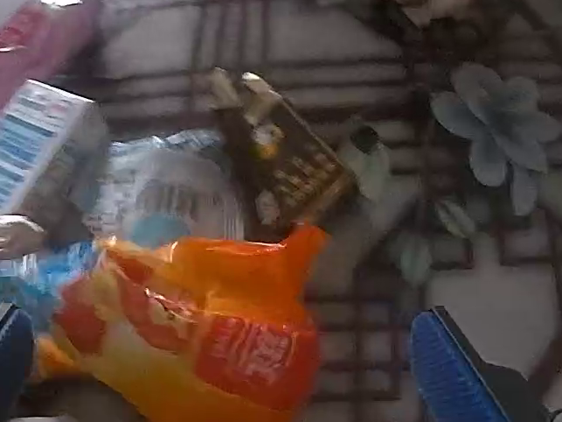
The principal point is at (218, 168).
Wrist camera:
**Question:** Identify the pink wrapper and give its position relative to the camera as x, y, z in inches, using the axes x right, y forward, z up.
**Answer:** (-4.1, 12.4, 3.7)

